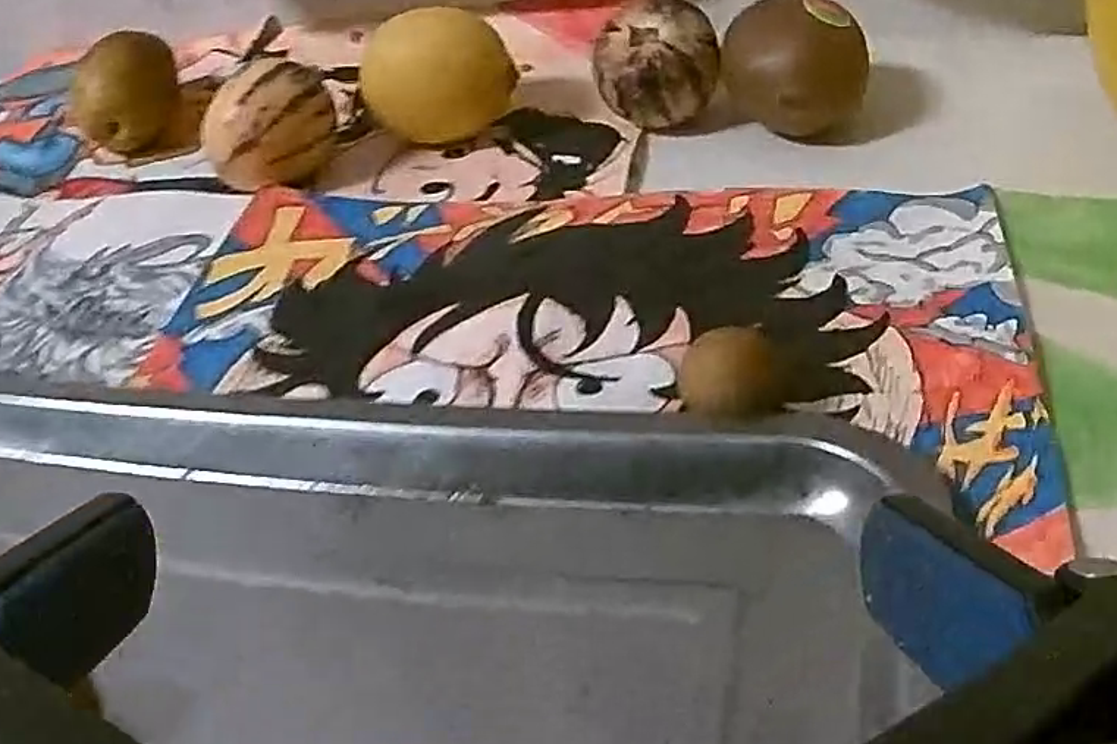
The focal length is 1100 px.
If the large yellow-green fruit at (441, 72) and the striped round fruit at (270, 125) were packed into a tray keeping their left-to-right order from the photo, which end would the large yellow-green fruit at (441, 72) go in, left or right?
Right.
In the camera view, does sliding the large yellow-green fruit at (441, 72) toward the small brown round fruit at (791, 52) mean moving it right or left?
Right.
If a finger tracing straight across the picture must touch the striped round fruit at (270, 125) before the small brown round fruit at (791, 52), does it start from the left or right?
Left.
